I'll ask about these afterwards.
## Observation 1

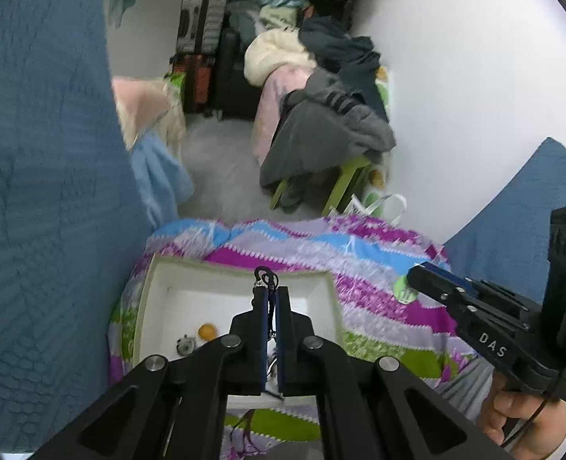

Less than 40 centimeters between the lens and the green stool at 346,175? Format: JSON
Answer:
{"estimate": false}
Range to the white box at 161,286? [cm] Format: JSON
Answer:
{"estimate_cm": 32.1}
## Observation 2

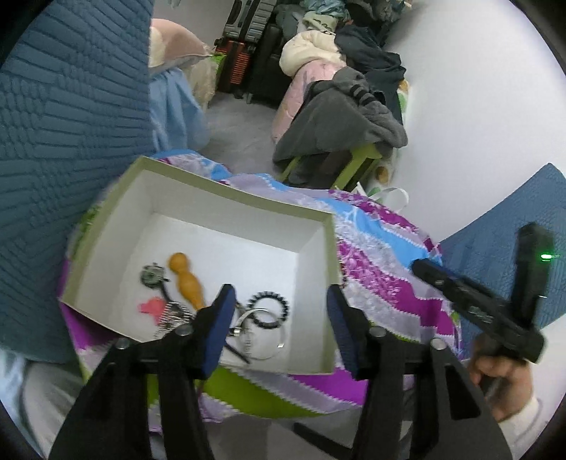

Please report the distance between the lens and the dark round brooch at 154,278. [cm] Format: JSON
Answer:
{"estimate_cm": 23.3}
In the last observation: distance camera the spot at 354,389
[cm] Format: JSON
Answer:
{"estimate_cm": 24.7}
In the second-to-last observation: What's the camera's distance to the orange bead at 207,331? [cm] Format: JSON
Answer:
{"estimate_cm": 31.7}
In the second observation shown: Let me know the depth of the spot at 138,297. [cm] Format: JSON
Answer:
{"estimate_cm": 21.6}
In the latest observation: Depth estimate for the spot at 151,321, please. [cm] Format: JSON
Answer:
{"estimate_cm": 21.0}
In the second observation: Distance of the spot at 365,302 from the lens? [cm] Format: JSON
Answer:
{"estimate_cm": 33.8}
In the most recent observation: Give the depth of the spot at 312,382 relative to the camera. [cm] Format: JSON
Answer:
{"estimate_cm": 23.6}
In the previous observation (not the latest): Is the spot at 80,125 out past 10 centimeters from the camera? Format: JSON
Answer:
{"estimate": true}
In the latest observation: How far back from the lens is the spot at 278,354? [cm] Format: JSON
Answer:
{"estimate_cm": 24.7}
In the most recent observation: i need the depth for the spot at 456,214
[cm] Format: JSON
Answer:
{"estimate_cm": 51.6}
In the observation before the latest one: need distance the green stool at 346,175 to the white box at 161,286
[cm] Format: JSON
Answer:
{"estimate_cm": 67.2}
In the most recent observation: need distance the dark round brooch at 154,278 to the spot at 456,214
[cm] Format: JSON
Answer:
{"estimate_cm": 77.3}
